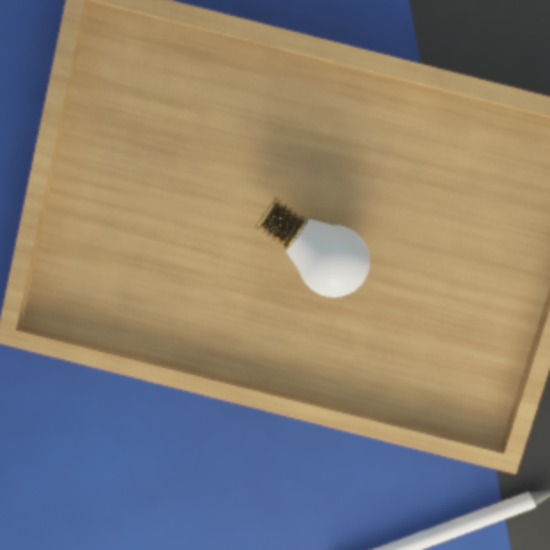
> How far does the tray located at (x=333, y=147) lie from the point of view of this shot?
About 0.430 metres.
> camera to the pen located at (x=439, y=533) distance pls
About 0.452 metres.
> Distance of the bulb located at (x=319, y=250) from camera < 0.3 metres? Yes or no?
No.
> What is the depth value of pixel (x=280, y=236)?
About 0.420 metres.
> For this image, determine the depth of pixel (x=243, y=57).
About 0.424 metres.
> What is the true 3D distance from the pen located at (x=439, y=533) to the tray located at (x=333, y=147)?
About 0.183 metres.
